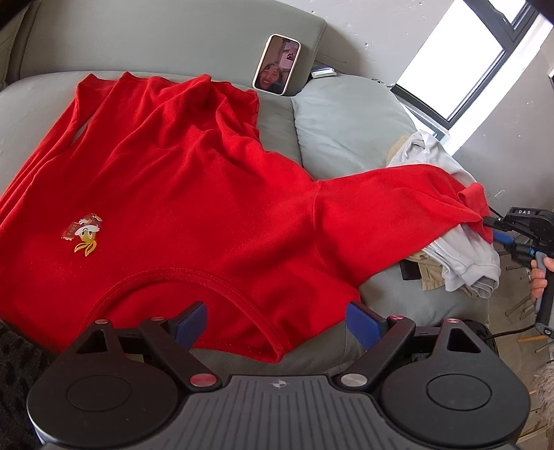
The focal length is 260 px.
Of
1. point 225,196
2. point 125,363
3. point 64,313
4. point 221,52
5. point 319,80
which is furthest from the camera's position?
point 319,80

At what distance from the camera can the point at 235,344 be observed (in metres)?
0.194

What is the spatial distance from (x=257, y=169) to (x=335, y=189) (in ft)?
0.340

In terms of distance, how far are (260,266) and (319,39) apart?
0.624m

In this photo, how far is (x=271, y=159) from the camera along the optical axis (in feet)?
1.054

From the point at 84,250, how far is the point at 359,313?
22.1 cm

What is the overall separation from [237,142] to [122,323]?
26.9 centimetres

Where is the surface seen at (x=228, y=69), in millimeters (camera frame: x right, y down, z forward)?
(-125, -422, 507)

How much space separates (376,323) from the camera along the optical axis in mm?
102

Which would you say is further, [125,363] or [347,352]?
[347,352]

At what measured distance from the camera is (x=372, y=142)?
0.418 metres

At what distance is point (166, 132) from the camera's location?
32.1 cm

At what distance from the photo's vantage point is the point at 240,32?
45.8cm

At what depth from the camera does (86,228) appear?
193 millimetres

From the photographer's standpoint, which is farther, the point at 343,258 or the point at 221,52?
the point at 221,52

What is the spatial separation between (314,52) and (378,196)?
1.636 feet

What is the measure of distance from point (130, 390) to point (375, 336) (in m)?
0.095

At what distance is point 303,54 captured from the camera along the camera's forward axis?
0.516 m

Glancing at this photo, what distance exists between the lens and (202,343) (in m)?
0.185

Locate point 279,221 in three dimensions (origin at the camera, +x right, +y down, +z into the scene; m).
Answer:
(-0.001, -0.024, 0.269)

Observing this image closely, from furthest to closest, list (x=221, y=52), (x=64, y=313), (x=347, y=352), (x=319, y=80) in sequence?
(x=319, y=80)
(x=221, y=52)
(x=347, y=352)
(x=64, y=313)

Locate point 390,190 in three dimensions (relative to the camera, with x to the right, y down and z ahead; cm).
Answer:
(13.4, -6.5, 28.6)
